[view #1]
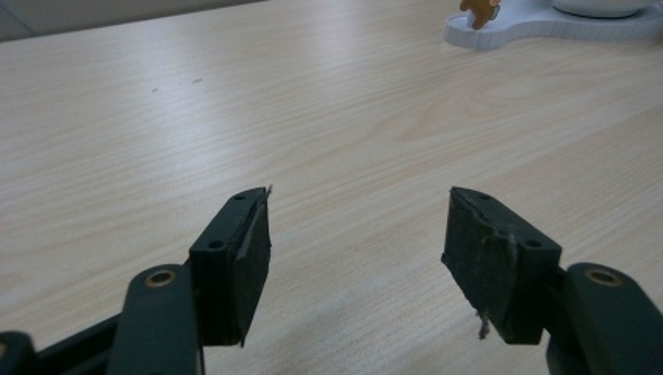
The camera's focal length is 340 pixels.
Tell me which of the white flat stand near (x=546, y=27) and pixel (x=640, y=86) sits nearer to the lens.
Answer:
The closer one is pixel (x=640, y=86).
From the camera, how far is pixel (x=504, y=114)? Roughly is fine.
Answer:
Somewhere near 229 millimetres.
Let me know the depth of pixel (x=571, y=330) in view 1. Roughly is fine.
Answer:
The depth is 61 millimetres.
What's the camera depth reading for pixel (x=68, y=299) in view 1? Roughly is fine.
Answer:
It's roughly 132 millimetres from the lens.
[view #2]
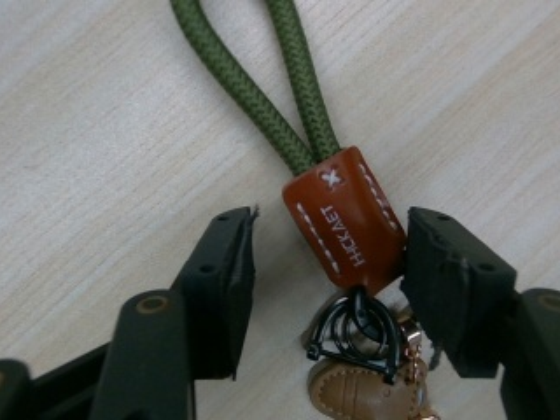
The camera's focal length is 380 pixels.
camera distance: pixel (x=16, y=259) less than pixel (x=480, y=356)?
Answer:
Nope
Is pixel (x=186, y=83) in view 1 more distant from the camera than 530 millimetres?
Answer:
Nope
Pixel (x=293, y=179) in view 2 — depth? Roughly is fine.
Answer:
The camera is 100 millimetres from pixel (x=293, y=179) in view 2.
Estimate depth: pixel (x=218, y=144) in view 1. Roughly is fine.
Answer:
It's 207 millimetres away.
